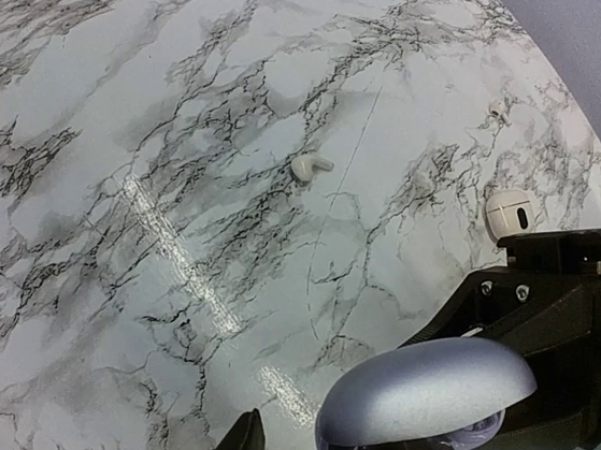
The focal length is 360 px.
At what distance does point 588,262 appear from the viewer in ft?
0.37

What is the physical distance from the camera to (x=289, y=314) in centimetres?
22.6

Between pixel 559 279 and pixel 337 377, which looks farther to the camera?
pixel 337 377

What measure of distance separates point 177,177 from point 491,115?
30.6cm

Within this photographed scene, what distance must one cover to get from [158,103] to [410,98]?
0.684ft

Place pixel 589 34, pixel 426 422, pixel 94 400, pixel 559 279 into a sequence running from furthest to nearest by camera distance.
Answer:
pixel 589 34
pixel 94 400
pixel 559 279
pixel 426 422

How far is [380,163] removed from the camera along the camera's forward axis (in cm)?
27.2

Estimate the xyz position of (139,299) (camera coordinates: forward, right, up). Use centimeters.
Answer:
(20.3, -9.8, -4.4)

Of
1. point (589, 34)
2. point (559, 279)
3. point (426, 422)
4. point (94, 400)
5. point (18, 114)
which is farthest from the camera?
point (589, 34)

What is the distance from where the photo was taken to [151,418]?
18.7cm

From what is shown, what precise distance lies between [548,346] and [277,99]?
0.768 ft

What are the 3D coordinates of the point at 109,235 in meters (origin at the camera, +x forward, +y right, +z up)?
(0.206, -0.120, -0.006)

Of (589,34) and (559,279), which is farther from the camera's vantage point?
(589,34)

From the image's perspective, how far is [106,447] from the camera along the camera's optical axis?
174 millimetres

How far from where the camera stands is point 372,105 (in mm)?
284

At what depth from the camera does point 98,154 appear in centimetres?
21.5

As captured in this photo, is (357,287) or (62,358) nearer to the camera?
(62,358)

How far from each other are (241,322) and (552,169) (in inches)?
14.47

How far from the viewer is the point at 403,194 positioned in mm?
271

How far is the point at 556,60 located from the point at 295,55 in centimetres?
44.0

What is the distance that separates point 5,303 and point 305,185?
8.64 inches

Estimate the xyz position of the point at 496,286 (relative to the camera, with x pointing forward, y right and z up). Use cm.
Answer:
(13.5, 8.1, -2.5)

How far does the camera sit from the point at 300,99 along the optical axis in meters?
0.27
